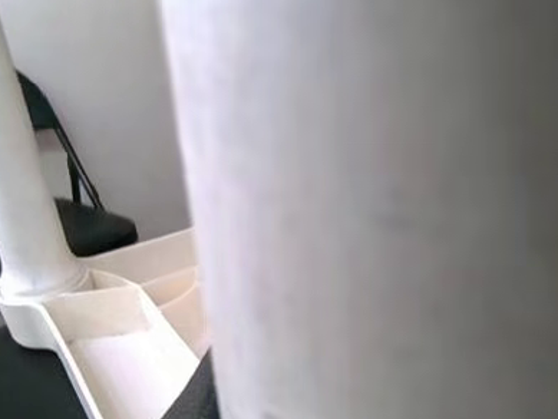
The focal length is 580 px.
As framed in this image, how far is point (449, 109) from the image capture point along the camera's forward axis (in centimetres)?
4.4

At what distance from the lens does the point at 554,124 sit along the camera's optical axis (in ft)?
0.139

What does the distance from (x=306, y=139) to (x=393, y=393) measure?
24 mm

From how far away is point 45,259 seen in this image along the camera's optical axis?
36.4 centimetres

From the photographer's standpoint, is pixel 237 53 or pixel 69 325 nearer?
pixel 237 53

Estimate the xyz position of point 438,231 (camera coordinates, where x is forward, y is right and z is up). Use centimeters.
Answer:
(4.7, 1.3, -0.2)

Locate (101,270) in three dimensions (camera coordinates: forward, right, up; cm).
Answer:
(37.5, -11.0, -3.8)

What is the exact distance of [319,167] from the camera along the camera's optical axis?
4.9 centimetres

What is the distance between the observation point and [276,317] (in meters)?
0.055

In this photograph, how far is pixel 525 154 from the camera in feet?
0.142

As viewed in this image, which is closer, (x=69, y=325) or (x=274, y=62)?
(x=274, y=62)

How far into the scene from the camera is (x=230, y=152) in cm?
5.3

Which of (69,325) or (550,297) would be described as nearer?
(550,297)

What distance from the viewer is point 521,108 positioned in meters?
0.043

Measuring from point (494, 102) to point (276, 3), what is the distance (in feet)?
0.060

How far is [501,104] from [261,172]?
0.81 inches

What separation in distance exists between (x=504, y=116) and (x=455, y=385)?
24 mm

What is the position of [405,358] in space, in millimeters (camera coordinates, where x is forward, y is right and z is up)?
(51, 11, -13)

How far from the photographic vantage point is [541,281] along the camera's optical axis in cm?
4.6
